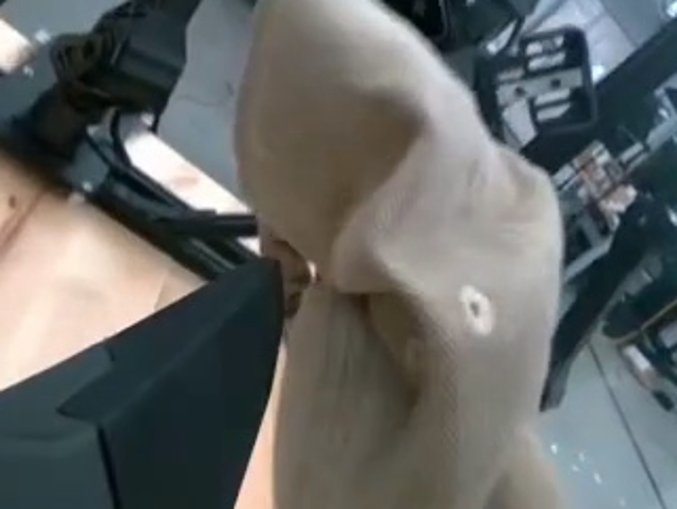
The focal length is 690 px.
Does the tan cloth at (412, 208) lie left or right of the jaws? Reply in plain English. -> For alignment with the tan cloth at (412, 208), the direction of travel is left.
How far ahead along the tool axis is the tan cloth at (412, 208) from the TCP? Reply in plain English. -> The forward offset of the tan cloth at (412, 208) from the gripper's fingertips along the gripper's pointing direction is 0.017 m.
